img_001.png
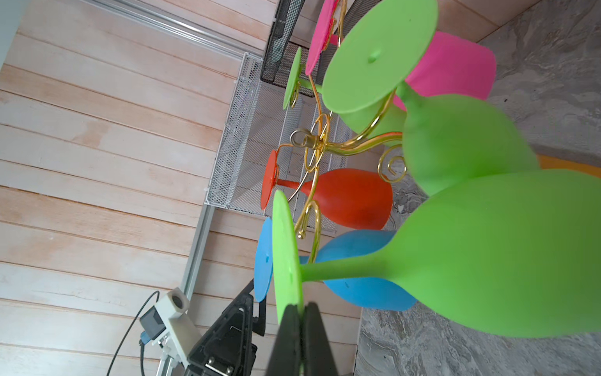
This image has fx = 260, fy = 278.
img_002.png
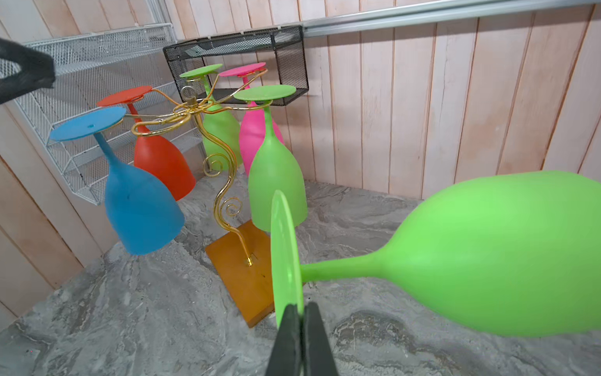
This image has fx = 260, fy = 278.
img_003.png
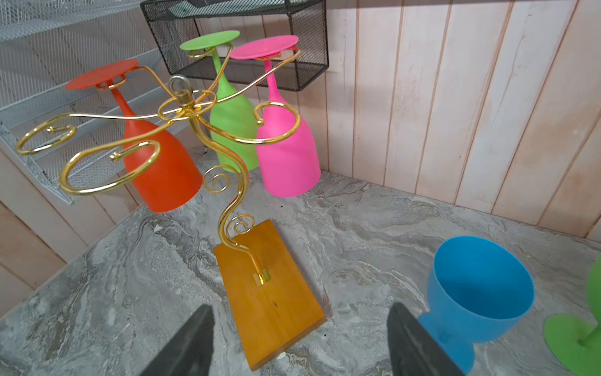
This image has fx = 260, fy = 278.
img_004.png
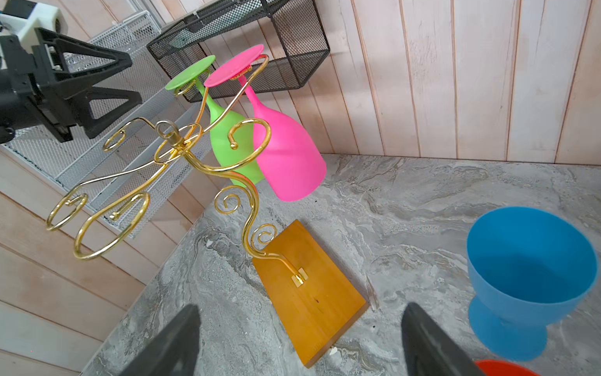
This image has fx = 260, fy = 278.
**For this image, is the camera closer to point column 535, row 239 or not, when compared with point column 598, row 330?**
yep

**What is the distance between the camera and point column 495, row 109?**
about 42.8 cm

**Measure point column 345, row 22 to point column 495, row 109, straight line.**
about 28.8 cm

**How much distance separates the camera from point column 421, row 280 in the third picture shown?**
about 43.2 cm

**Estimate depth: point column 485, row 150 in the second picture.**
about 53.1 cm

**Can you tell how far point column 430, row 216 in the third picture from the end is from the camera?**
about 12.2 cm

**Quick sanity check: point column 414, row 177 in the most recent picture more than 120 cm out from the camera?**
nope

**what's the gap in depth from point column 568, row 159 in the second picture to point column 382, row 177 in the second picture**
about 20.2 cm

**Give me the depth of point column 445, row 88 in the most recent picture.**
about 44.2 cm

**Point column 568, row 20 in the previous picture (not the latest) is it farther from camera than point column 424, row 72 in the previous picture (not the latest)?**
nope

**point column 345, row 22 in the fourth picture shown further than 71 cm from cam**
nope

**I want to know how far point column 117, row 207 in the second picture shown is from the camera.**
about 32.1 cm

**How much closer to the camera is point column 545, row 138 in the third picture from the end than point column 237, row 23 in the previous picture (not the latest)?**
9.0 cm

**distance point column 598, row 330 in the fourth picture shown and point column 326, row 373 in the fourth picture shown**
about 31.3 cm

